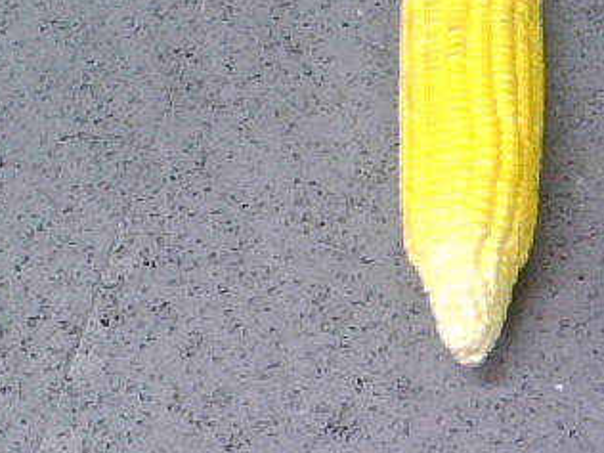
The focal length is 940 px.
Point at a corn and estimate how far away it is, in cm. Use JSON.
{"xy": [471, 20], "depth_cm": 30.9}
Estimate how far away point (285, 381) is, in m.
0.285
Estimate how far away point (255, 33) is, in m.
0.373
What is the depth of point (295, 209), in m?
0.323
